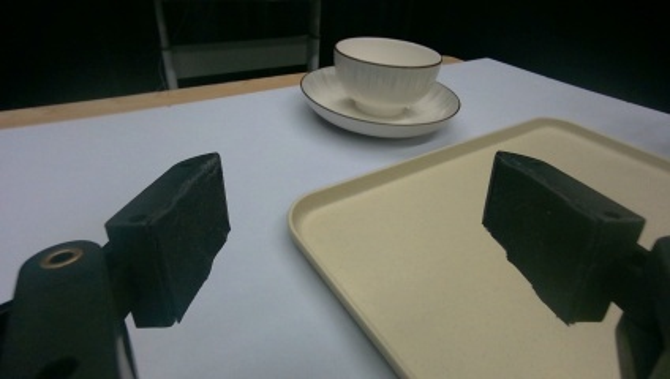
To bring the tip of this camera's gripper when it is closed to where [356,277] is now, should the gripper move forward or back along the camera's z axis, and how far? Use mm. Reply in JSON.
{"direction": "forward", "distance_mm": 99}

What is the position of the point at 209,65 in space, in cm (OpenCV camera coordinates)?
(-61.1, -60.4, 165.9)

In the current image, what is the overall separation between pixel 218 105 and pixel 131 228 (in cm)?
36.6

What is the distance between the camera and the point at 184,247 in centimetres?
7.5

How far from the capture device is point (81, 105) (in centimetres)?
41.6

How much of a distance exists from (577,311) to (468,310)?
0.127m

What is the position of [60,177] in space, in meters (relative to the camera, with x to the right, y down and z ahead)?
(-0.212, -0.009, 0.263)

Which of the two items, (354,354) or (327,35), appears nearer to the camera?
(354,354)

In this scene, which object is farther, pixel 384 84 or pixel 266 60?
pixel 266 60

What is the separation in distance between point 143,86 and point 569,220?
1771 millimetres

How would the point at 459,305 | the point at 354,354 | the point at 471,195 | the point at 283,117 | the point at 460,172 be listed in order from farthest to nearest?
1. the point at 283,117
2. the point at 460,172
3. the point at 471,195
4. the point at 459,305
5. the point at 354,354

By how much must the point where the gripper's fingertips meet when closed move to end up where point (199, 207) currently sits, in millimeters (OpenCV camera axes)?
(-38, 9, -24)

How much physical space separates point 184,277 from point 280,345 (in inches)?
4.44

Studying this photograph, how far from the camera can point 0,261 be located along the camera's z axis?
19.6 centimetres

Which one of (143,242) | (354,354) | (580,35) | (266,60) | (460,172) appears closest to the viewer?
(143,242)

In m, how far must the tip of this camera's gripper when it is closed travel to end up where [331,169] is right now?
0.199

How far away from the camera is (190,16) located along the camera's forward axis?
162.1cm

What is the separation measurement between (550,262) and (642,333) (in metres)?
0.022

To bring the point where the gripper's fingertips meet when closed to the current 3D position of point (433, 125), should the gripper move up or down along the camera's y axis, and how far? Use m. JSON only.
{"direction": "up", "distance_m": 0.059}

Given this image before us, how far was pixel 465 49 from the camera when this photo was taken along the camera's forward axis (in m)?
1.261

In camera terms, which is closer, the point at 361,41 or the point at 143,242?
the point at 143,242

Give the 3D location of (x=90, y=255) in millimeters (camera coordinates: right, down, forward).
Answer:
(-45, 12, 63)

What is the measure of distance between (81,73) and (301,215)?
154.9 cm

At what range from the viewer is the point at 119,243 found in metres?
0.065

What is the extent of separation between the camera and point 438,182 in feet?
0.985

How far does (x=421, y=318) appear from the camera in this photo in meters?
0.187

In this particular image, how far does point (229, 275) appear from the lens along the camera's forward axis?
0.203 meters
